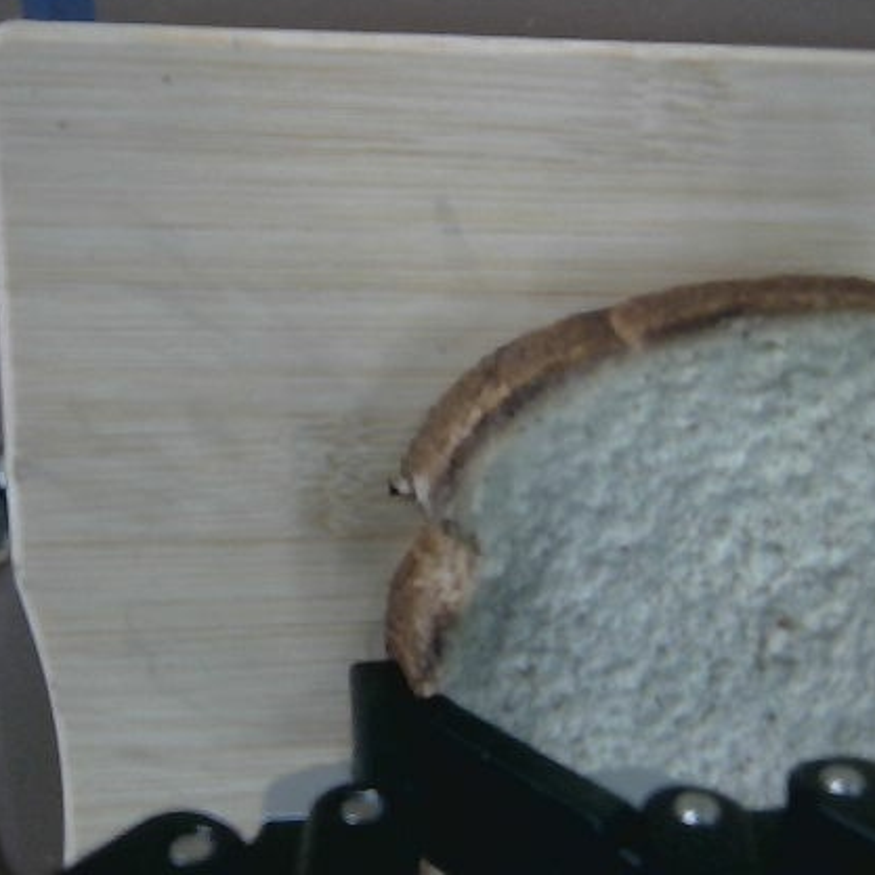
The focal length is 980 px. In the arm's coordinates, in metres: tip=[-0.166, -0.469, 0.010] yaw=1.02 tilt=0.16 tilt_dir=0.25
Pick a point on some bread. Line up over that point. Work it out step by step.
Bread: pixel (703, 555)
Where the gripper would land: (390, 676)
Offset right in the image ≈ 0.040 m
Offset up in the image ≈ 0.035 m
Image right, in the arm's axes = (cos(yaw), sin(yaw)) = (cos(1.02), sin(1.02)) = (0.523, 0.852)
Image up, in the arm's axes = (-sin(yaw), cos(yaw)) = (-0.852, 0.523)
Move = offset right · image right + offset up · image up = 0.040 · (0.523, 0.852) + 0.035 · (-0.852, 0.523) = (-0.009, 0.052) m
Target = tip + move = (-0.166, -0.469) + (-0.009, 0.052) = (-0.175, -0.417) m
Distance to move = √((-0.009)² + 0.052²) = 0.053 m
Lined up before moving (within 0.02 m)? 0.053 ≥ 0.02, so no
